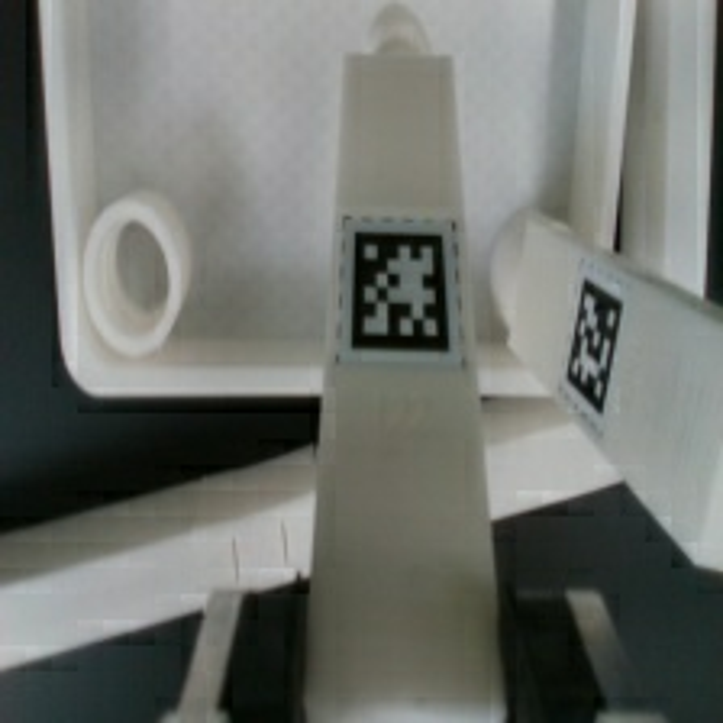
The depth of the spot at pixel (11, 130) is twenty centimetres.
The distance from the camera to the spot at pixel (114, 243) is twenty centimetres.
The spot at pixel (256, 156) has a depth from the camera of twenty-one centimetres.
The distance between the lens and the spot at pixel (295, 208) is twenty-two centimetres.
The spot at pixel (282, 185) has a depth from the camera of twenty-one centimetres.
